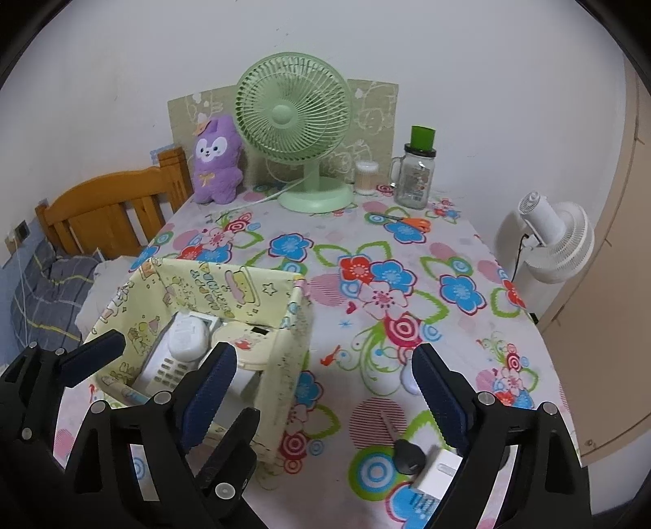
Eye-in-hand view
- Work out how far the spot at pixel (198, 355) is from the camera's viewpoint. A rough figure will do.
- Around 22 cm.
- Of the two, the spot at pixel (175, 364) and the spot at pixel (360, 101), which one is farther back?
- The spot at pixel (360, 101).
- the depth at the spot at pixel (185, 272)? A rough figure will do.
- Around 24 cm.
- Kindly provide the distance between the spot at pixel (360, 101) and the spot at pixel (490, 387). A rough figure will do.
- Around 62 cm.
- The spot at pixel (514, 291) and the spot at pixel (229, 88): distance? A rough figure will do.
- Around 75 cm.
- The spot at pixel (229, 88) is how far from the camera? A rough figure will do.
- Around 45 cm.
